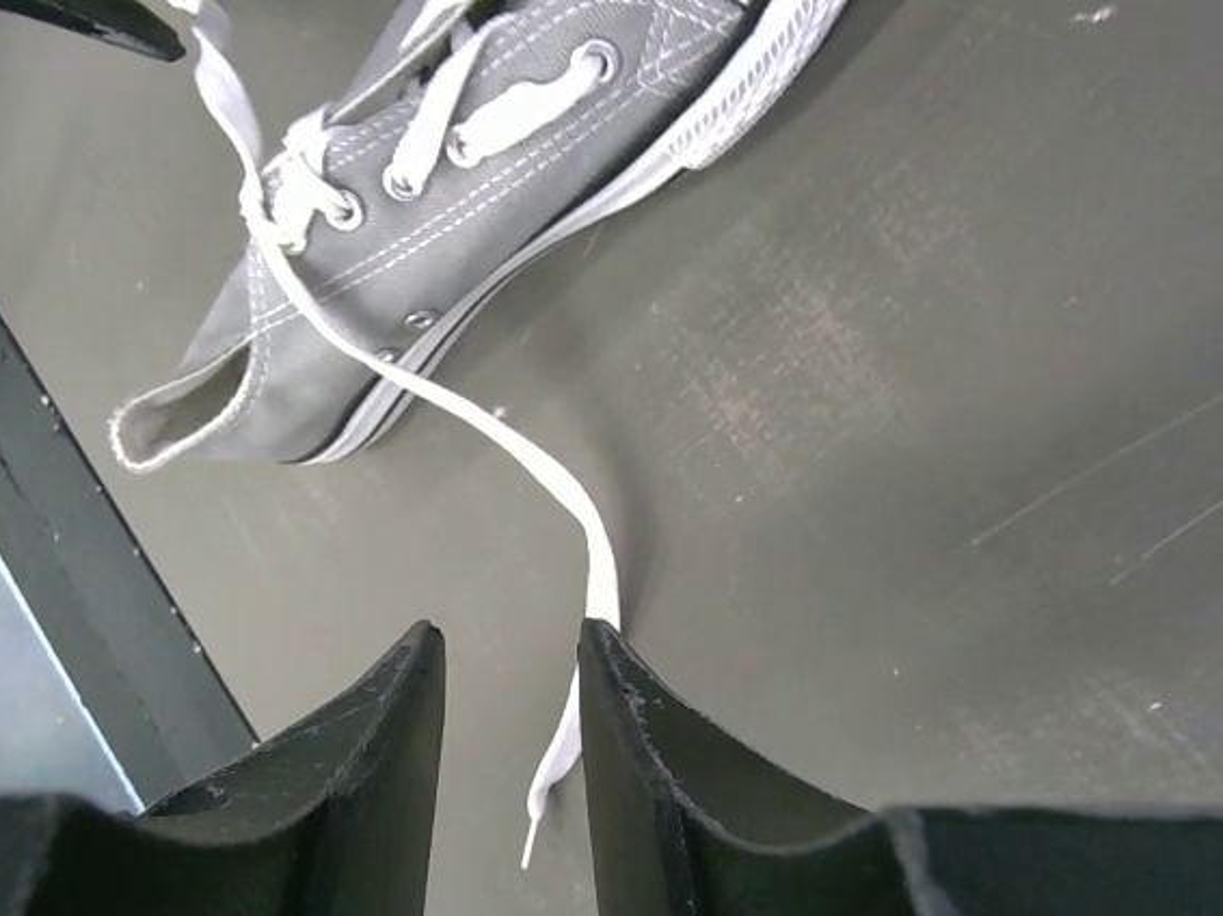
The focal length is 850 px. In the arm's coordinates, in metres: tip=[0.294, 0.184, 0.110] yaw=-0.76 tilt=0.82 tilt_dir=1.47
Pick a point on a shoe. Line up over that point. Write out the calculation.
Shoe: pixel (495, 128)
Spot straight below the gripper: (717, 524)
Offset right in the image ≈ -0.034 m
Offset up in the image ≈ 0.094 m
Image right, in the arm's axes = (cos(yaw), sin(yaw)) = (cos(-0.76), sin(-0.76)) = (0.725, -0.689)
Image up, in the arm's axes = (-sin(yaw), cos(yaw)) = (0.689, 0.725)
Move = offset right · image right + offset up · image up = -0.034 · (0.725, -0.689) + 0.094 · (0.689, 0.725) = (0.040, 0.092) m
Target = tip + move = (0.294, 0.184) + (0.040, 0.092) = (0.334, 0.276) m
Length of the move = √(0.040² + 0.092²) = 0.100 m
Lined up to begin with (within 0.02 m)? 0.100 ≥ 0.02, so no
